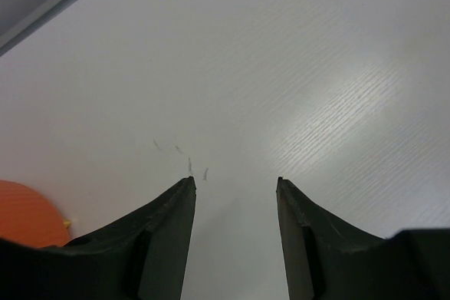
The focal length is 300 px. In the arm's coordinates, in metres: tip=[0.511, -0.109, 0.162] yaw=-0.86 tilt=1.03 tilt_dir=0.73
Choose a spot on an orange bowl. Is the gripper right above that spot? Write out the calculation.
Orange bowl: pixel (27, 214)
Spot straight below the gripper: (247, 191)
Offset right in the picture: about -0.170 m
Offset up in the picture: about -0.018 m
Picture right, in the arm's axes = (cos(yaw), sin(yaw)) = (cos(-0.86), sin(-0.86)) = (0.652, -0.758)
Picture up, in the arm's axes = (-sin(yaw), cos(yaw)) = (0.758, 0.652)
Move = offset right * picture right + offset up * picture up = -0.170 * (0.652, -0.758) + (-0.018) * (0.758, 0.652) = (-0.124, 0.117) m
New position = tip + move = (0.511, -0.109) + (-0.124, 0.117) = (0.387, 0.008) m
Length of the move = sqrt((-0.124)^2 + 0.117^2) = 0.170 m
Lined up (within 0.02 m)? 0.170 >= 0.02, so no
